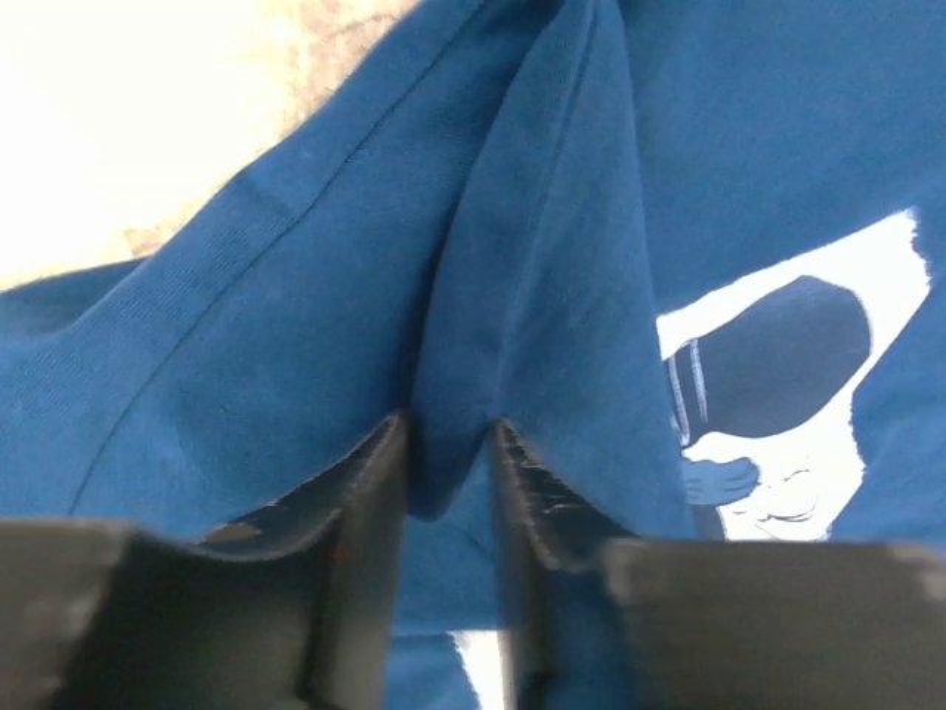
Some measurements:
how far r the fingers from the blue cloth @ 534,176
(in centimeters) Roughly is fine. about 6 centimetres
